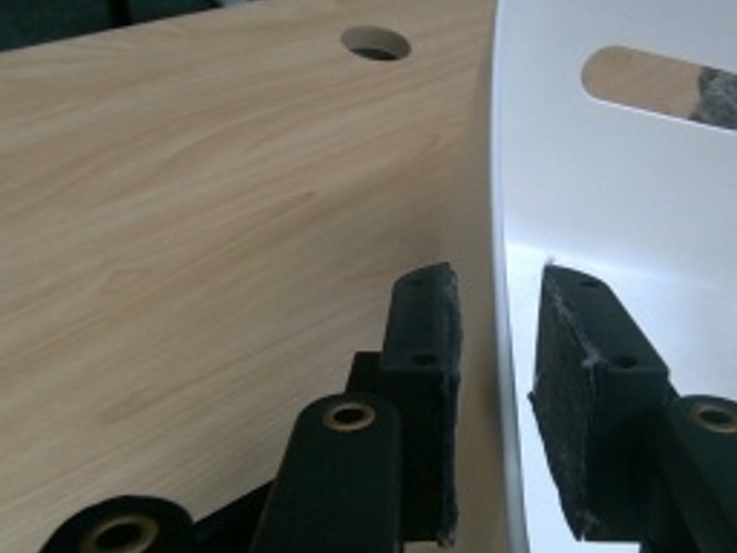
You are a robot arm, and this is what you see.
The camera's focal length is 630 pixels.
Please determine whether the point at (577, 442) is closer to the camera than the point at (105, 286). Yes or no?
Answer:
Yes.
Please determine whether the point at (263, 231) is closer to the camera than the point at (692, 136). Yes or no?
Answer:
No.
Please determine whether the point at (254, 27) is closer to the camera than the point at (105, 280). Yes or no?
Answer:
No.
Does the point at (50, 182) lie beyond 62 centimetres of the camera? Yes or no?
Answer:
No.
